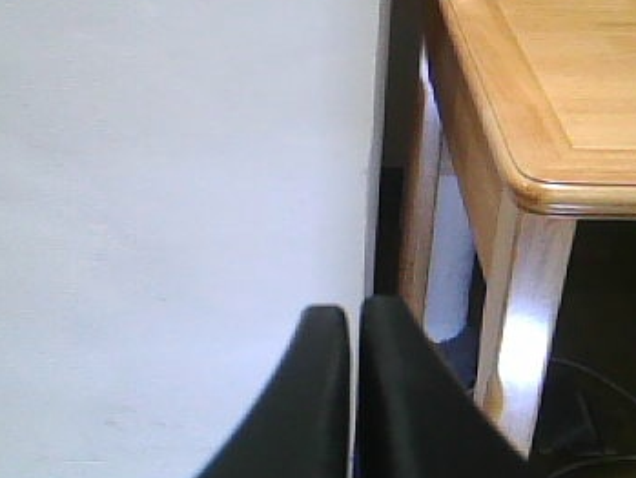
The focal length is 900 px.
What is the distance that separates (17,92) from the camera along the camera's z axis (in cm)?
80.5

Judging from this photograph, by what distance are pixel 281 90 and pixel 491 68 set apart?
22.5 centimetres

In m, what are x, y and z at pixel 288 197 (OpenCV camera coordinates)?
(-0.028, -0.039, 0.874)

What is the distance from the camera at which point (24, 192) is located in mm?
866

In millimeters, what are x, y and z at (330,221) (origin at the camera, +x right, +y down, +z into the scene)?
(13, -17, 891)

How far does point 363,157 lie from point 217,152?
0.137 metres

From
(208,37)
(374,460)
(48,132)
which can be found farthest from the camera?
(48,132)

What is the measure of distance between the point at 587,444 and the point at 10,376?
80.1cm

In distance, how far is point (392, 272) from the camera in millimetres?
1188

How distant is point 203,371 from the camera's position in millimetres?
1001

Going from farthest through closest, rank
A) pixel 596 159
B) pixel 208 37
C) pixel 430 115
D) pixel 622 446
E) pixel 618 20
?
pixel 622 446, pixel 430 115, pixel 208 37, pixel 618 20, pixel 596 159

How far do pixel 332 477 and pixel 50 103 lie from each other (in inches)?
30.80

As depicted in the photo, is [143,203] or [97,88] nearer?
[97,88]

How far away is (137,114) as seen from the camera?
0.819 m

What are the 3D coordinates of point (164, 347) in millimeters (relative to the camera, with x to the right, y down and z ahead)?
(-161, 113, 981)

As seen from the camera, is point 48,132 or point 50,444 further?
point 50,444

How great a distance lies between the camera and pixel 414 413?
0.090 m

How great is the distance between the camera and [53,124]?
82.4 cm

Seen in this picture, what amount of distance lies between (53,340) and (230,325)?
0.603ft

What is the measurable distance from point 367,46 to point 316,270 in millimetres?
252

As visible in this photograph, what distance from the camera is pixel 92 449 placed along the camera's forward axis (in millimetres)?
1066

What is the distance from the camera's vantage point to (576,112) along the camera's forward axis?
598 millimetres

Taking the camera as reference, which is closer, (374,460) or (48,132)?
(374,460)
